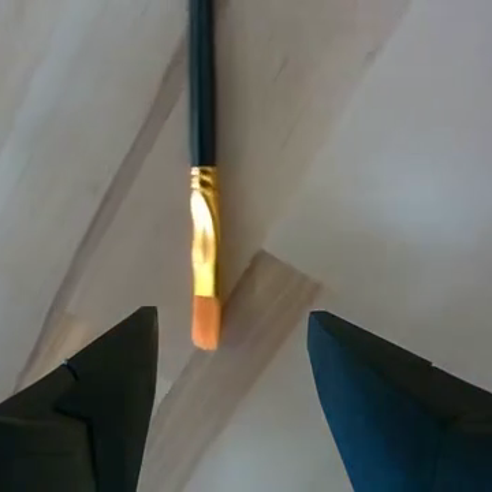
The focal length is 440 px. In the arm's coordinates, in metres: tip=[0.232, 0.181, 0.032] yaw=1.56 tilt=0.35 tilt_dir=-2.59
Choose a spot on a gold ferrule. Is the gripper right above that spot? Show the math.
Gold ferrule: pixel (204, 175)
Spot straight below the gripper: (244, 307)
Error right in the image ≈ -0.011 m
Error up in the image ≈ 0.040 m
Image right, in the arm's axes = (cos(yaw), sin(yaw)) = (cos(1.56), sin(1.56)) = (0.011, 1.000)
Image up, in the arm's axes = (-sin(yaw), cos(yaw)) = (-1.000, 0.011)
Move = error right × image right + error up × image up = -0.011 × (0.011, 1.000) + 0.040 × (-1.000, 0.011) = (-0.040, -0.011) m
New position = tip + move = (0.232, 0.181) + (-0.040, -0.011) = (0.192, 0.170) m
Length of the move = √((-0.040)² + (-0.011)²) = 0.041 m
Lined up (within 0.02 m)? 0.041 ≥ 0.02, so no
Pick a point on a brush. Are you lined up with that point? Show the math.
Brush: pixel (204, 88)
Spot straight below the gripper: (244, 307)
Error right in the image ≈ -0.012 m
Error up in the image ≈ 0.065 m
Image right, in the arm's axes = (cos(yaw), sin(yaw)) = (cos(1.56), sin(1.56)) = (0.011, 1.000)
Image up, in the arm's axes = (-sin(yaw), cos(yaw)) = (-1.000, 0.011)
Move = error right × image right + error up × image up = -0.012 × (0.011, 1.000) + 0.065 × (-1.000, 0.011) = (-0.065, -0.011) m
New position = tip + move = (0.232, 0.181) + (-0.065, -0.011) = (0.167, 0.170) m
Length of the move = √((-0.065)² + (-0.011)²) = 0.066 m
Lined up (within 0.02 m)? 0.066 ≥ 0.02, so no
